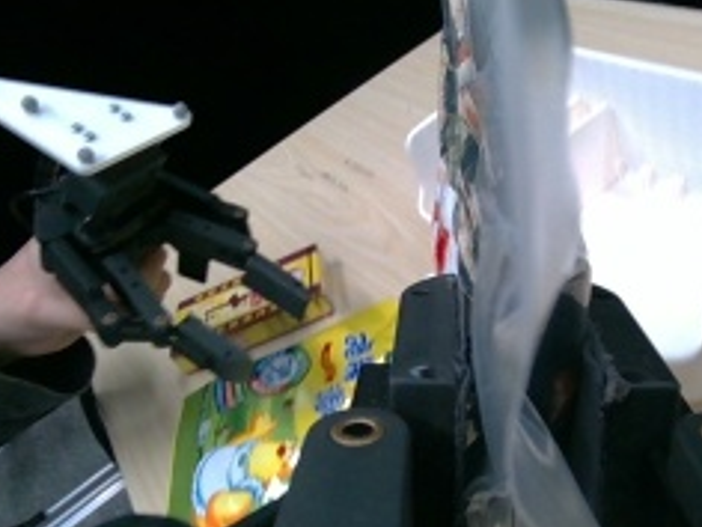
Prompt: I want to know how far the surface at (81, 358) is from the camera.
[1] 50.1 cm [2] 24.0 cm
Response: 1

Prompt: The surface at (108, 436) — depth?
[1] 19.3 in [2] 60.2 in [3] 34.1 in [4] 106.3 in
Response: 1

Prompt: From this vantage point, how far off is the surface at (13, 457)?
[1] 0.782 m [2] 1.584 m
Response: 2

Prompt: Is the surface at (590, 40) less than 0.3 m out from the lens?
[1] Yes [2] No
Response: 2

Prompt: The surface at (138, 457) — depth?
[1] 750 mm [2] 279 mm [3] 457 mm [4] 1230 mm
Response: 3

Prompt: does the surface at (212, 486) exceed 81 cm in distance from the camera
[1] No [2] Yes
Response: 1

